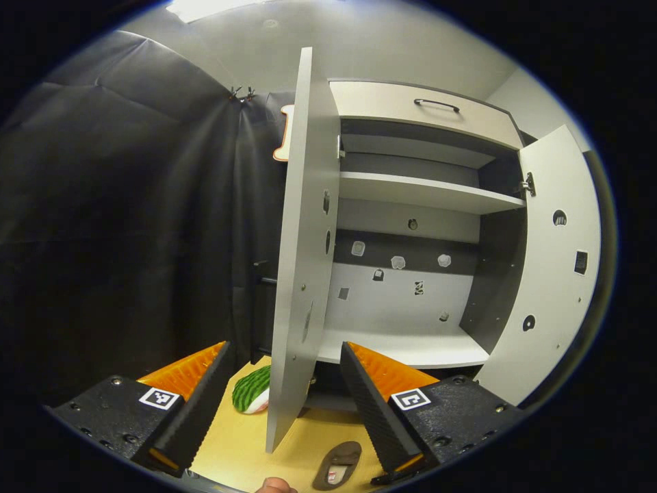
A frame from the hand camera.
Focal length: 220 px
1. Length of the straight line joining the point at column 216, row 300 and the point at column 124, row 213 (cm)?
47.5 centimeters
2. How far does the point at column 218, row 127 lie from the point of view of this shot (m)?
0.625 meters
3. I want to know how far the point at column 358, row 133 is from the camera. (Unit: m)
0.460 meters
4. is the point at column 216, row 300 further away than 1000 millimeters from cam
nope
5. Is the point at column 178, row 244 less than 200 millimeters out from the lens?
nope
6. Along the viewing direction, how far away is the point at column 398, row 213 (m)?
0.572 meters
